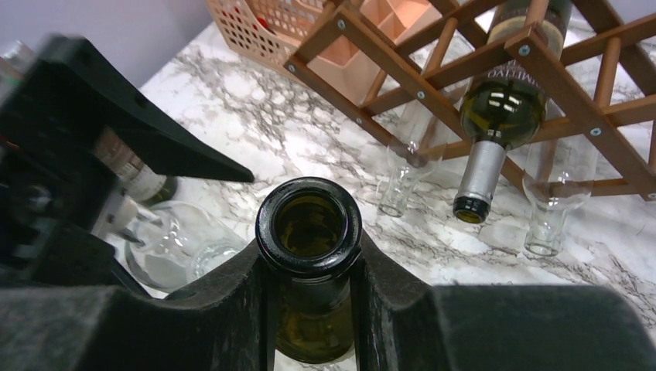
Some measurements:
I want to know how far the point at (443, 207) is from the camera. 438 millimeters
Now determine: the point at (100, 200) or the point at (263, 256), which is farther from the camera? The point at (100, 200)
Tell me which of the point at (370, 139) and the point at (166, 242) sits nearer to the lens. The point at (166, 242)
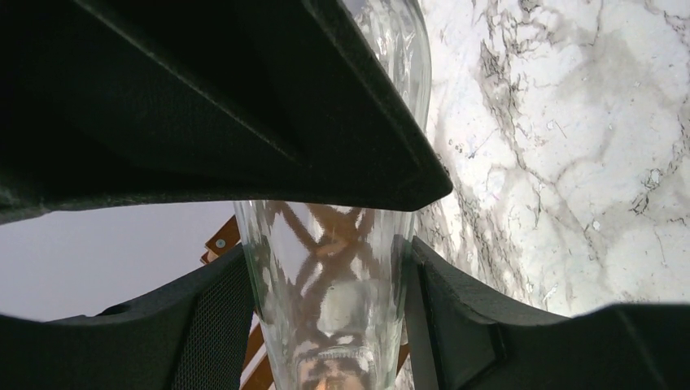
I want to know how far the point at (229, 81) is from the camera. 62 millimeters
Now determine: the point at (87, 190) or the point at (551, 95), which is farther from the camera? The point at (551, 95)
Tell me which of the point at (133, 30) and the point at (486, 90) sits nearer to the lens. The point at (133, 30)
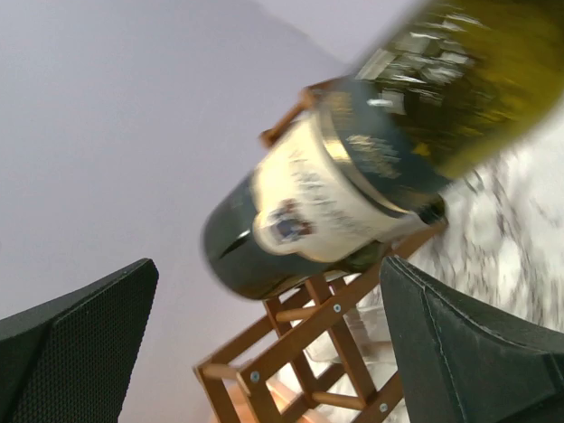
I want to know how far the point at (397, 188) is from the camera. 168 millimeters
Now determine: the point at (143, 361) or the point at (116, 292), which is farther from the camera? The point at (143, 361)
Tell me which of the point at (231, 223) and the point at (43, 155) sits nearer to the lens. The point at (231, 223)
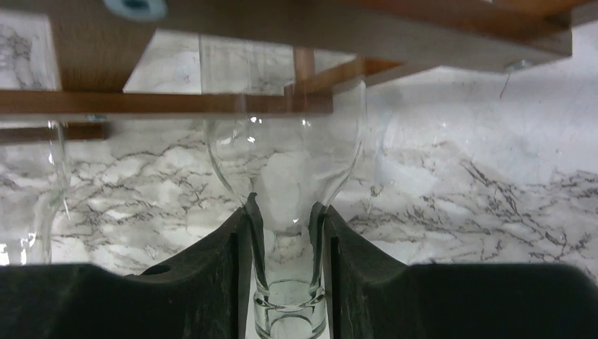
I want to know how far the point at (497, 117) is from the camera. 170 millimeters
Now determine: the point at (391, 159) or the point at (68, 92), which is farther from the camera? The point at (391, 159)
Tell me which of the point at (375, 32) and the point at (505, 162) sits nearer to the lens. The point at (375, 32)
